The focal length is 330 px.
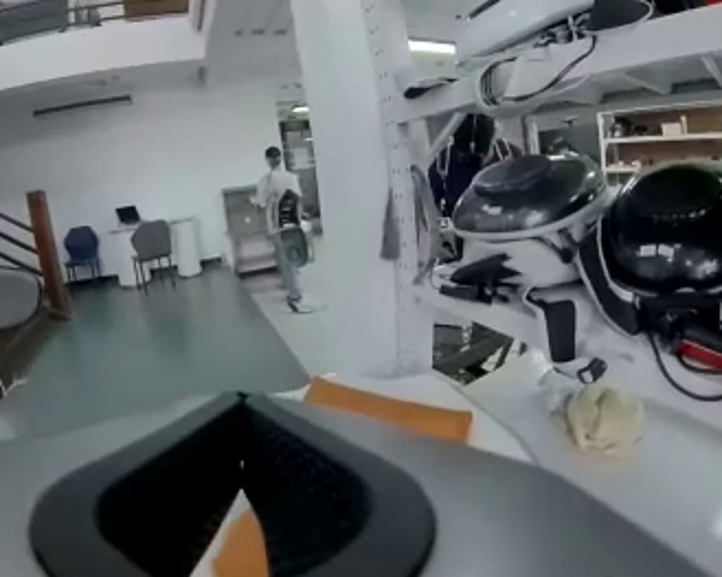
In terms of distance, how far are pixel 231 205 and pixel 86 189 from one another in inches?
72.05

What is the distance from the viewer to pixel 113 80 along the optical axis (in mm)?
2533

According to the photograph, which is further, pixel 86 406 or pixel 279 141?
pixel 279 141

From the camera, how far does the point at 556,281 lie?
2.110ft

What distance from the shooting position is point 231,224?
155.26 inches

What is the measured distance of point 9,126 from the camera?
2017 millimetres

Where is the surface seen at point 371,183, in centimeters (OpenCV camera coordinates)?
(3.6, -26.4, 83.6)

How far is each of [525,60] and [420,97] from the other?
26.3 centimetres

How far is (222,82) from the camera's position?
340.4 cm

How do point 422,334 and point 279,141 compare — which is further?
point 279,141

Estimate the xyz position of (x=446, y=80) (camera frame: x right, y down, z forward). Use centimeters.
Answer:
(18.5, -38.4, 58.1)

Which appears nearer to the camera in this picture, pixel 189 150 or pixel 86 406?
pixel 86 406

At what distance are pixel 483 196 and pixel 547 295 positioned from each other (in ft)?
0.757

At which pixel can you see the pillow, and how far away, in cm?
[382, 406], 71.5 cm

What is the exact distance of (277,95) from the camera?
3.897 m

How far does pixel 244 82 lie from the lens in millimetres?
3569

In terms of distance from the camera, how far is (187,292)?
3.069 meters

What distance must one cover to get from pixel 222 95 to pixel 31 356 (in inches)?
142.00
